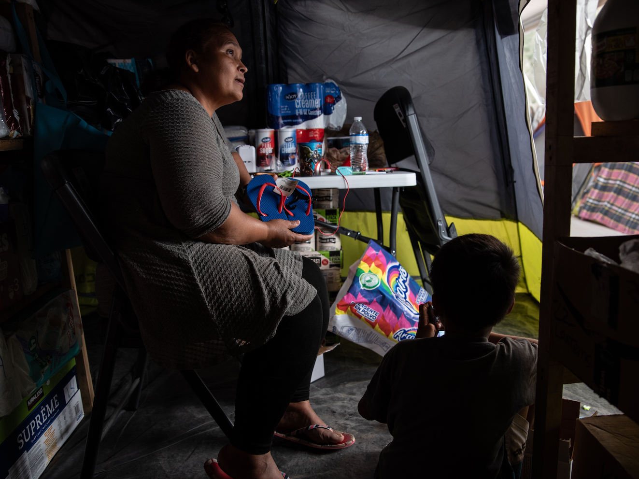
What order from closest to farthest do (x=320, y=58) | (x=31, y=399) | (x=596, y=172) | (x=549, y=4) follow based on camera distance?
(x=549, y=4), (x=31, y=399), (x=320, y=58), (x=596, y=172)

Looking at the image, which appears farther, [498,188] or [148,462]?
[498,188]

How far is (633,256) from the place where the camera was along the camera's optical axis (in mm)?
586

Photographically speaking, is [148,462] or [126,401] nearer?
[148,462]

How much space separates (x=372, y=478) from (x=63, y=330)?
956 mm

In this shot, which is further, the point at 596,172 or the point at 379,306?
the point at 596,172

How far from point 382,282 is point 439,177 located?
115cm

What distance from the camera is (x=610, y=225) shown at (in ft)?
13.2

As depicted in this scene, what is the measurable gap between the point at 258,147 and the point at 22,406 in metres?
1.21

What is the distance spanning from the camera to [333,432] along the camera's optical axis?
1.41 meters

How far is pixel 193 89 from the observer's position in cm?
129

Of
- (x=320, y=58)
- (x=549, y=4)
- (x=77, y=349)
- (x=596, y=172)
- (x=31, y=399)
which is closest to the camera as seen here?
(x=549, y=4)

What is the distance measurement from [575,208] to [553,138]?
4.19 m

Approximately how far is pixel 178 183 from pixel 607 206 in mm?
4093

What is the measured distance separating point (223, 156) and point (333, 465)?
0.85m

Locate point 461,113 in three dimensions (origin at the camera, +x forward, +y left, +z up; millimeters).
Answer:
(2636, -749, 664)

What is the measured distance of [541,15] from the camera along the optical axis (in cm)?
285

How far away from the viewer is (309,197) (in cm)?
156

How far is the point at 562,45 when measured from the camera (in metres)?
0.71

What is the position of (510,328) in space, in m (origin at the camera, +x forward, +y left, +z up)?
(2.20, -0.86, -0.40)

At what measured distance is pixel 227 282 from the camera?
108cm

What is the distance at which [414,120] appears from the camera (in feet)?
6.14

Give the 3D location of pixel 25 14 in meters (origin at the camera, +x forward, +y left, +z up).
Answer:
(1.44, 0.80, 0.62)
